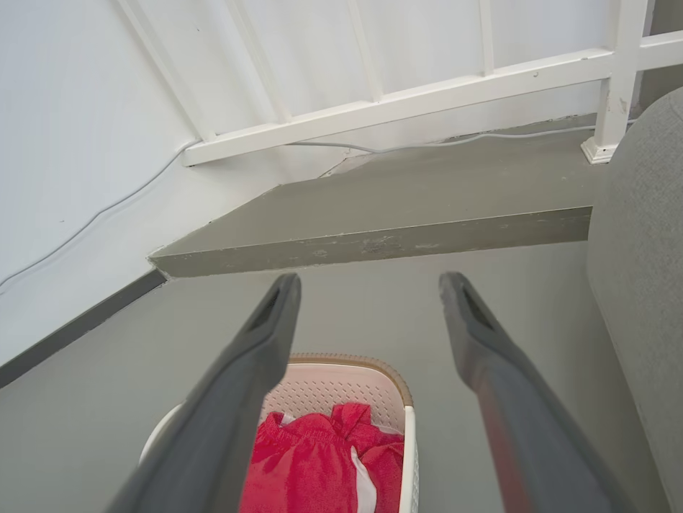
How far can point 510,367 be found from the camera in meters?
0.073

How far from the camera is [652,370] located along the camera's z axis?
0.253 metres

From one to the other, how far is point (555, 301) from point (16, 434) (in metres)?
1.001

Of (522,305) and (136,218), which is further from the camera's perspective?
(136,218)

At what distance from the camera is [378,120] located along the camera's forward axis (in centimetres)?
64.3

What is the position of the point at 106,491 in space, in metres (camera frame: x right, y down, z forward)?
(-0.349, 0.350, 0.526)

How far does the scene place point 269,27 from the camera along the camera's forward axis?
30.93 inches

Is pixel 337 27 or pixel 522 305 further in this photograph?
pixel 337 27

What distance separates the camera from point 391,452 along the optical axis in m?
0.394

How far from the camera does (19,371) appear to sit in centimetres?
81.8

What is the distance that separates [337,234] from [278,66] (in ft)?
1.500

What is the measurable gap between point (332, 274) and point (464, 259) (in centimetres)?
25.4

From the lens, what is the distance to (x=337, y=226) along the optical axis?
0.710 metres

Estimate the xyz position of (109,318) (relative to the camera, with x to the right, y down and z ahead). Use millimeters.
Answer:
(-556, 149, 871)

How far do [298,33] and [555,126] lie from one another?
23.56 inches

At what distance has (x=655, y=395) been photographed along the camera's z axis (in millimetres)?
251

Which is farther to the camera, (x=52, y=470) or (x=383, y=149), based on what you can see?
(x=383, y=149)

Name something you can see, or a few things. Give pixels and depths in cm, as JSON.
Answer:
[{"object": "dark skirting", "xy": [28, 357], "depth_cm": 81.6}, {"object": "basket", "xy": [351, 380], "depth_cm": 39.9}]
